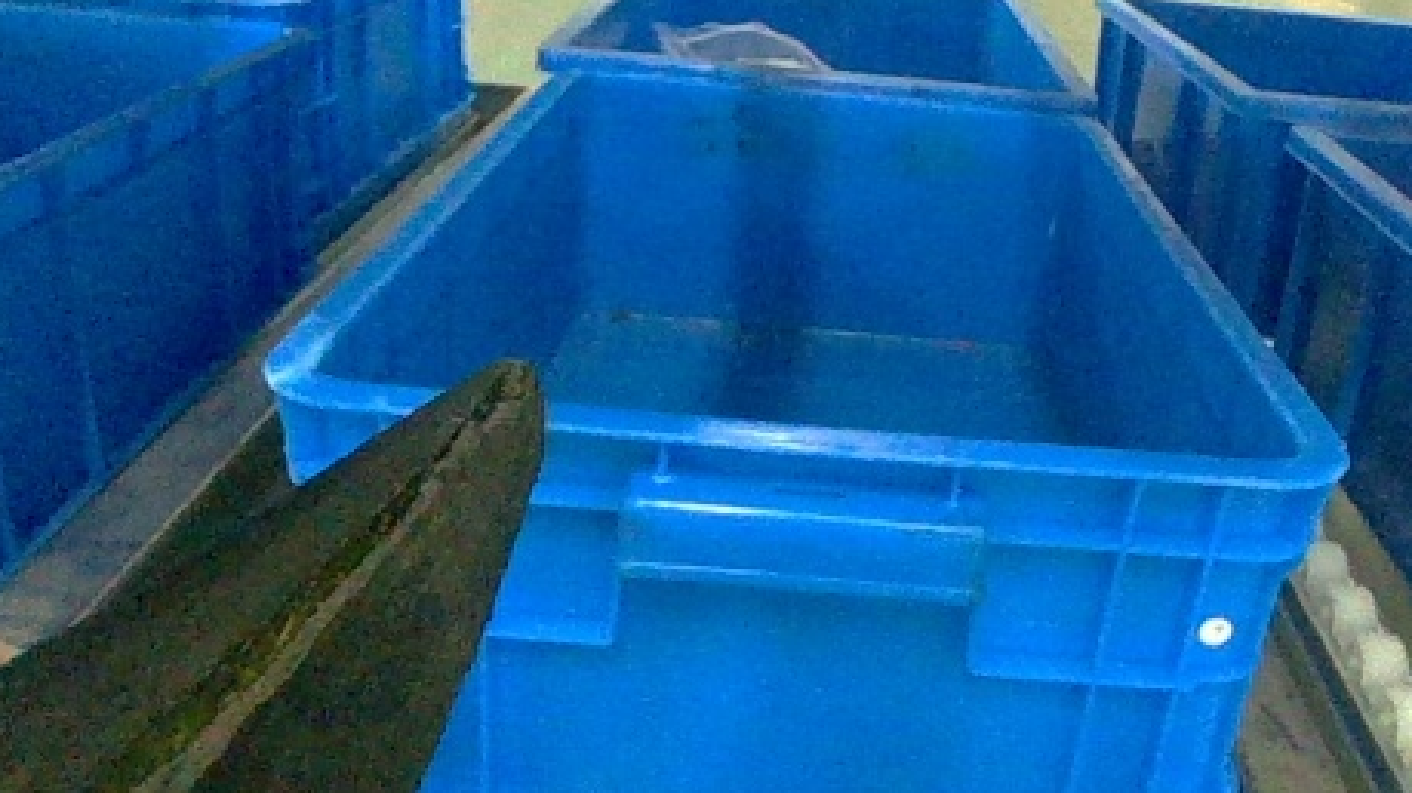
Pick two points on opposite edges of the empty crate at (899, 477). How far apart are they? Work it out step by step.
Real size ≈ 29.5 cm
Edges: (288, 433), (1319, 508)
Size in pixels = √((1319 - 288)² + (508 - 433)²) = 1034 px
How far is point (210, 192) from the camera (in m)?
0.64
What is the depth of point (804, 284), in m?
0.78
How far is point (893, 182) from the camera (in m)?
0.75
